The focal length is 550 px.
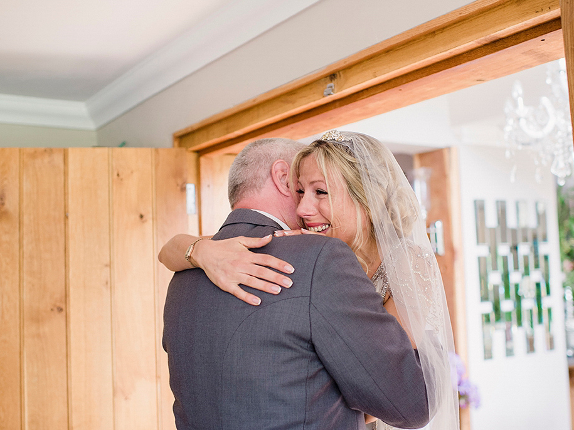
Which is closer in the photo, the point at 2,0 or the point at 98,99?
the point at 2,0

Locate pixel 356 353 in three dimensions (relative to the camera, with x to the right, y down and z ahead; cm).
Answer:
(14, 28, 113)

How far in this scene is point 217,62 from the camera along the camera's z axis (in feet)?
8.05

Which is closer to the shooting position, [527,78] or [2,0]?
[2,0]

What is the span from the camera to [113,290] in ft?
8.01

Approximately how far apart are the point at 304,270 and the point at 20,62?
2.20 meters

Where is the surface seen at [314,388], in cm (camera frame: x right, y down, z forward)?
(6, 37, 117)

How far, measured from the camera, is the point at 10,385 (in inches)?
91.7

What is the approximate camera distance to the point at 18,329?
7.73 feet

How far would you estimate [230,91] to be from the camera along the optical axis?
236 centimetres

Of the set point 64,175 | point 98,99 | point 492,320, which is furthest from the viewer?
point 492,320

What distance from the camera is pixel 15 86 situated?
10.0 feet

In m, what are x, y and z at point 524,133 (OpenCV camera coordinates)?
(1.53, -0.52, 3.54)

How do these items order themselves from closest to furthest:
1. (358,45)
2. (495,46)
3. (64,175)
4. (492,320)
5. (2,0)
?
(495,46), (358,45), (2,0), (64,175), (492,320)

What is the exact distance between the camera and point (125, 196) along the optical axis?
8.15ft

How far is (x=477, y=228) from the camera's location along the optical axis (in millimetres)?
3867

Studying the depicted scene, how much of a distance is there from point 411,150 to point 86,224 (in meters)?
2.20

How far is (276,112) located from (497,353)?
2.78m

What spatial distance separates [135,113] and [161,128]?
35 cm

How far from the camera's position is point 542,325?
4.27 m

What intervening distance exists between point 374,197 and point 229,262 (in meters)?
0.47

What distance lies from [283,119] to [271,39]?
12.0 inches

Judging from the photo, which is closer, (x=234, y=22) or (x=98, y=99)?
(x=234, y=22)
